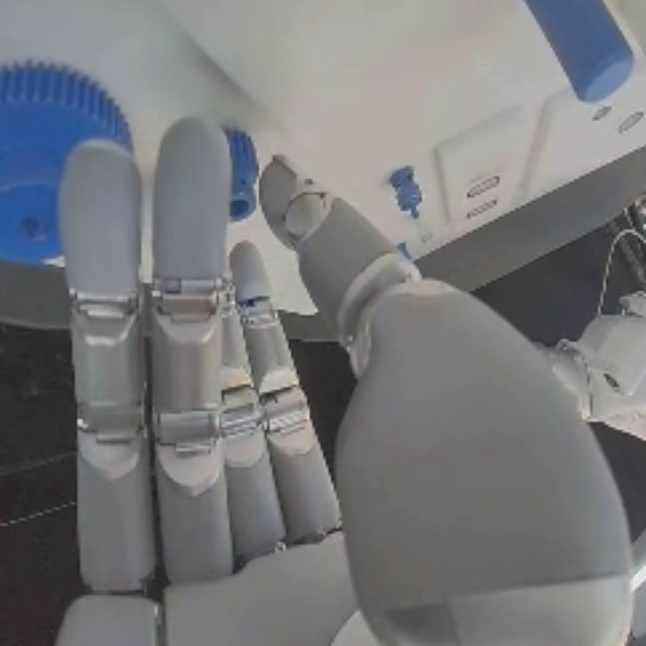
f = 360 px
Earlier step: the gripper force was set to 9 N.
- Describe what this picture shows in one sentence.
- A grey robotic hand with jointed fingers is held in front of a pale surface with several blue parts on it, including a large ridged one.
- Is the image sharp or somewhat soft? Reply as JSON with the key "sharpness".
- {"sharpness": "somewhat soft"}
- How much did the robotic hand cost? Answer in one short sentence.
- The photo can't tell me what the hand cost.
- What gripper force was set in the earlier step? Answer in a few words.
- 9 N
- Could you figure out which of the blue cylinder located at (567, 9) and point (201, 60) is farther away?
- Point (201, 60)
